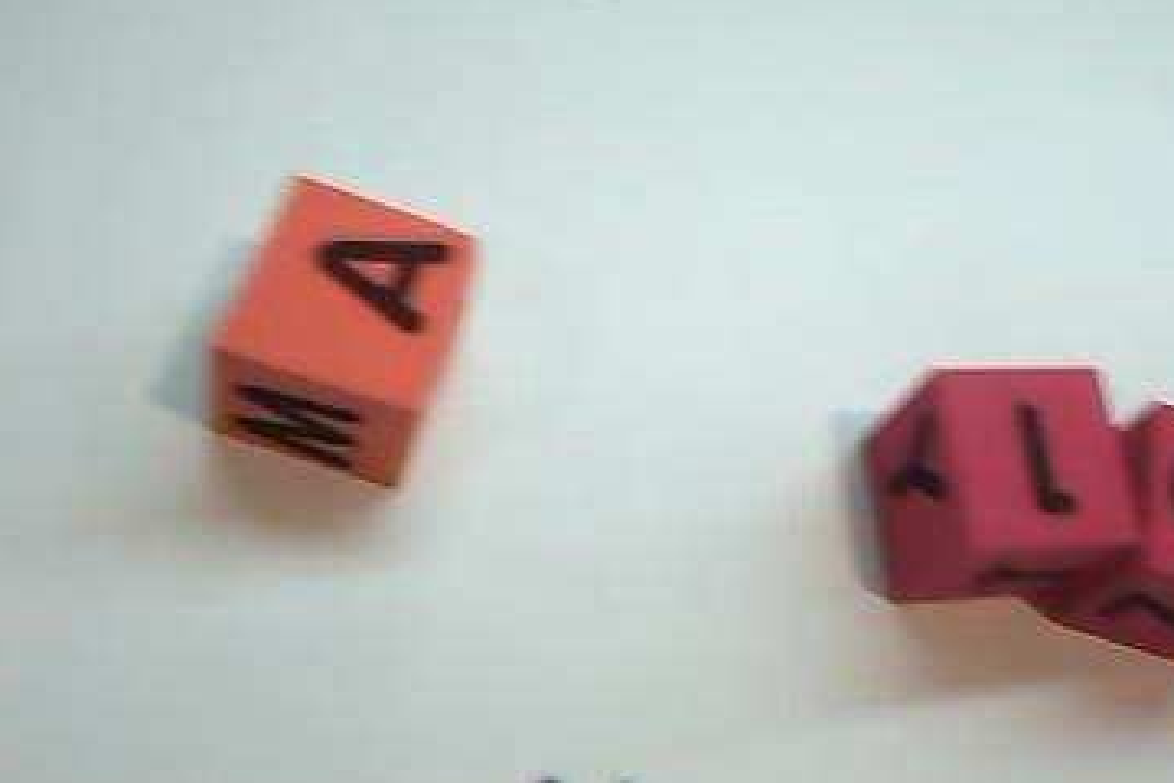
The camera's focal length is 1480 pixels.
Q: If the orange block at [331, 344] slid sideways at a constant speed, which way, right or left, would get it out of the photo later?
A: right
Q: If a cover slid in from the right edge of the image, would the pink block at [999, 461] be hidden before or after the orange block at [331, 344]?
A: before
